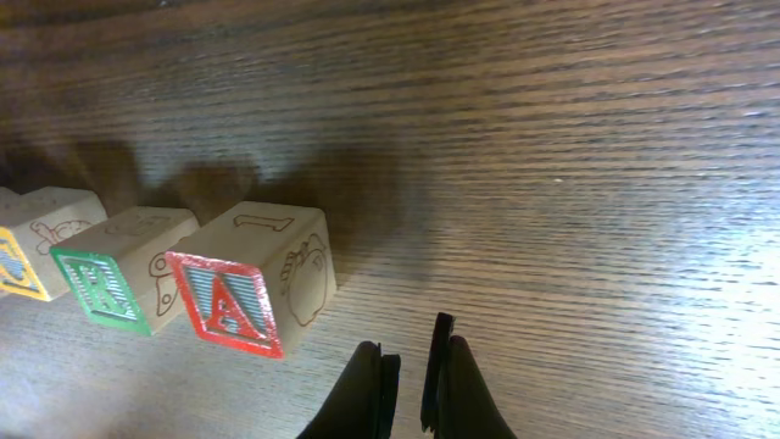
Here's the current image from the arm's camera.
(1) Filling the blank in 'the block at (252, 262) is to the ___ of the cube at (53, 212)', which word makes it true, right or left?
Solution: right
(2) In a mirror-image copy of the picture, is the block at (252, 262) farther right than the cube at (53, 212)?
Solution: no
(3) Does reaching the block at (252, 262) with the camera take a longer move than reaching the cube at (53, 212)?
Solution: no
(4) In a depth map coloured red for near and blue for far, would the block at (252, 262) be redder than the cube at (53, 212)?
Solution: yes
